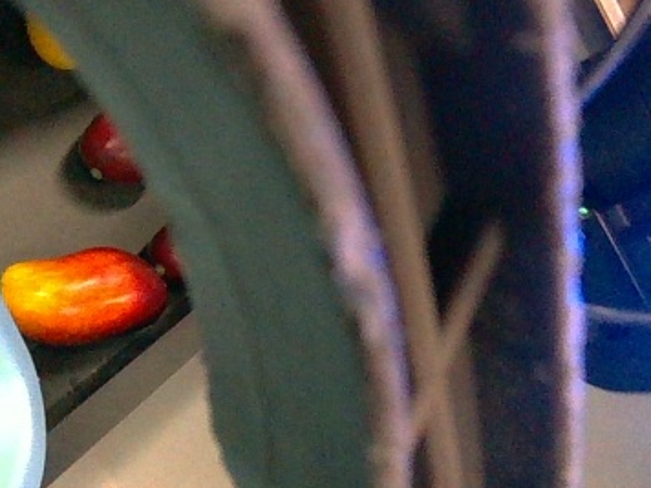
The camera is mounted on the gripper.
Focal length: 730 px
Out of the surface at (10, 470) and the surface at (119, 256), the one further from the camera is the surface at (119, 256).
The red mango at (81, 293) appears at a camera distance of 50.3 cm.
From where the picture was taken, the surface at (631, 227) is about 25.0 cm away.
